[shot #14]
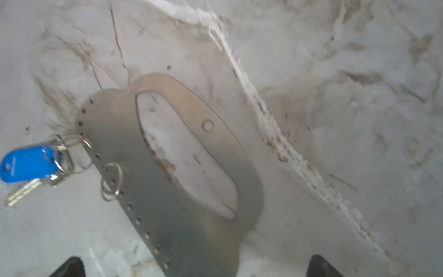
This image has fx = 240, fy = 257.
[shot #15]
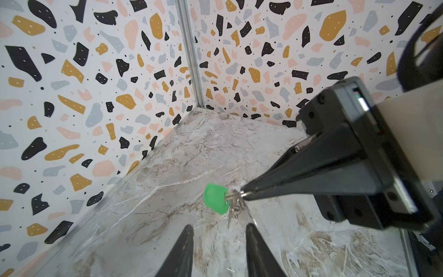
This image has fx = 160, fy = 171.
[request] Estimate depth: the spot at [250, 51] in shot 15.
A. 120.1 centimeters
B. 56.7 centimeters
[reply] B. 56.7 centimeters
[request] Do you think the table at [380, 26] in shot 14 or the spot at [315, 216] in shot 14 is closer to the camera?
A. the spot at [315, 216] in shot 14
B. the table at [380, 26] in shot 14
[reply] A. the spot at [315, 216] in shot 14
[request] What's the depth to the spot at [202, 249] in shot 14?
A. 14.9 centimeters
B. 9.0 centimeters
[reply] A. 14.9 centimeters
